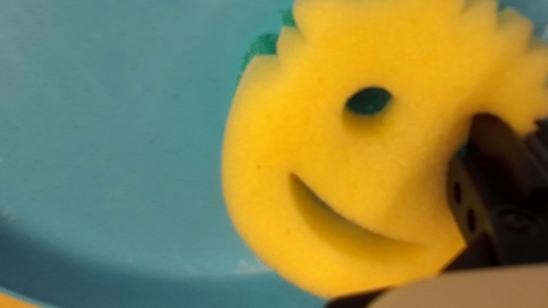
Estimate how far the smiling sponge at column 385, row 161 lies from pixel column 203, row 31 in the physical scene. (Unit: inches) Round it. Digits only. 3
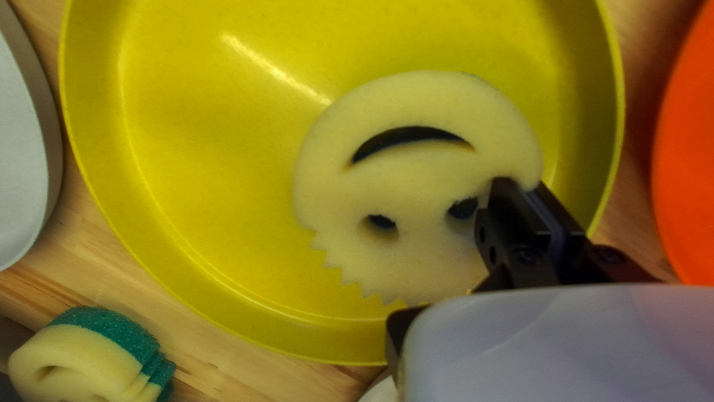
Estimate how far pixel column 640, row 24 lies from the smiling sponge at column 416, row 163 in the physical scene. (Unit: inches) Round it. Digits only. 4
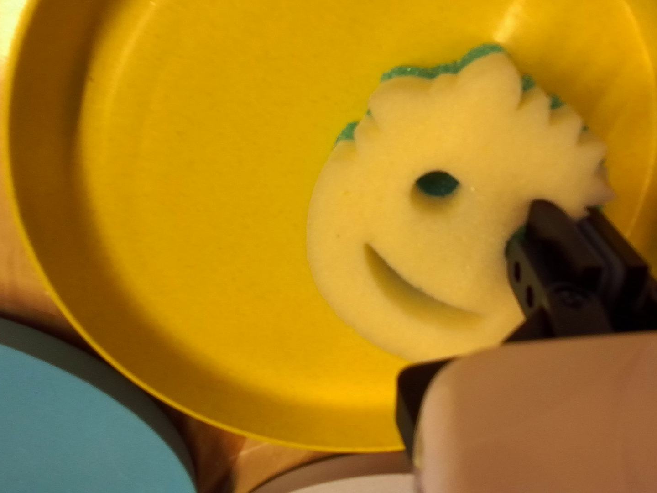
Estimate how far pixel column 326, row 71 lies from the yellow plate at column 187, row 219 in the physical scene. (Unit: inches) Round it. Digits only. 3
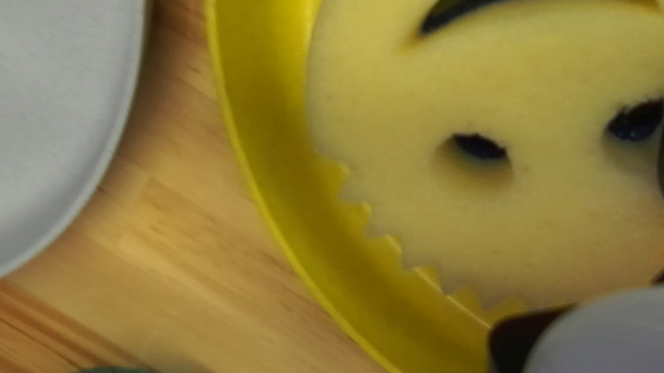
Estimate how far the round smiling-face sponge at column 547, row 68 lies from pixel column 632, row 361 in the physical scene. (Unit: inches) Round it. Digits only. 3
